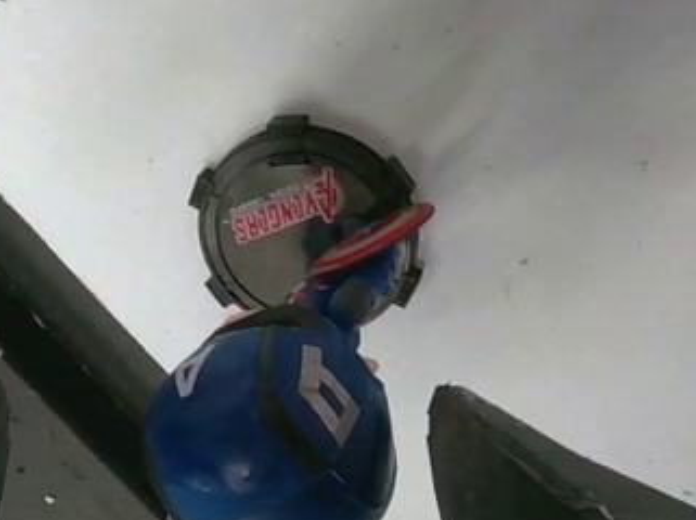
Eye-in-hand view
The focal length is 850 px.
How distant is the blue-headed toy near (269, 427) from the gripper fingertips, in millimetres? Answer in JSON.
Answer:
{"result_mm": 24}
